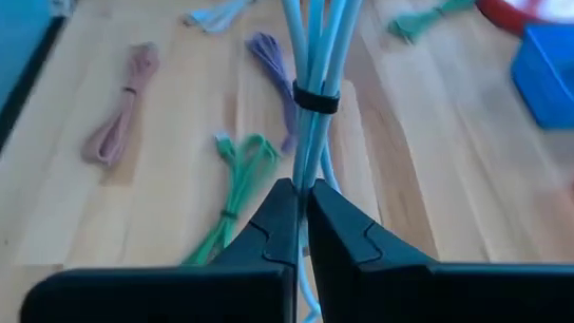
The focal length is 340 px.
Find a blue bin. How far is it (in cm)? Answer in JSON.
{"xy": [548, 80], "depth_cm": 34.8}
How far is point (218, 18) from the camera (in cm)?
45.1
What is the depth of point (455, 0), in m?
0.482
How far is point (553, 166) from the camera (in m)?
0.341
